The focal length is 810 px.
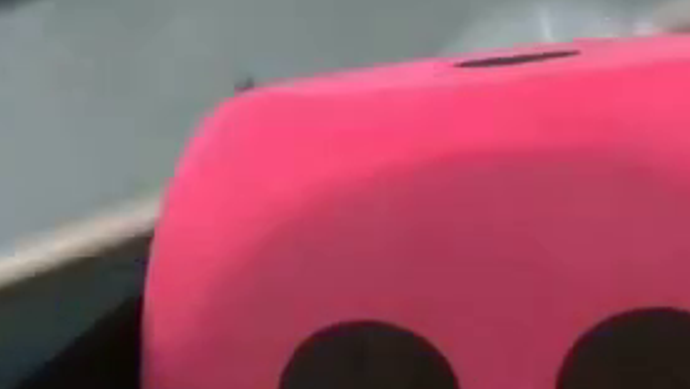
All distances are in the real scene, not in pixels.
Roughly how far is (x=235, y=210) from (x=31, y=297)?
0.334 metres

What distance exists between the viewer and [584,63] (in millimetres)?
75

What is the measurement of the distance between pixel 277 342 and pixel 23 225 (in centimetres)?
155.7

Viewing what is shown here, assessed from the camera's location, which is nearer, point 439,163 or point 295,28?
point 439,163

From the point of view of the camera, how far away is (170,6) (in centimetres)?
177.2

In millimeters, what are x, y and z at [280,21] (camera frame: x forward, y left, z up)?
(1683, 130, 361)

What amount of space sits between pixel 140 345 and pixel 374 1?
1631 mm

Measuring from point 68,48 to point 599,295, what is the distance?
1824 millimetres

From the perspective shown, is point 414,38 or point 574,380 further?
point 414,38

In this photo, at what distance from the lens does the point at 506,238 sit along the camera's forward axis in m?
0.069

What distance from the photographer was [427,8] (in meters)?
1.617

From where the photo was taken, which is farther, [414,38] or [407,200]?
[414,38]

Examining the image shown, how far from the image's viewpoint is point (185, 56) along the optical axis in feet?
5.518

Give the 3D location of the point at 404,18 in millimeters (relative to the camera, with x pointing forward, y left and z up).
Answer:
(1617, -124, 357)

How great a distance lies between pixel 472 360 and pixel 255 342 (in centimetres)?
1.9

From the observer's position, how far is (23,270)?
39.2cm

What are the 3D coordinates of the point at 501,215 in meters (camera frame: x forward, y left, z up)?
(0.069, -0.014, -0.002)

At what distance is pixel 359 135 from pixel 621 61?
0.026 m

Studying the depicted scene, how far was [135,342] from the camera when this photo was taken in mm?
86

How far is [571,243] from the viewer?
68 mm

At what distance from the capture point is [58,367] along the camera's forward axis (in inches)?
2.96
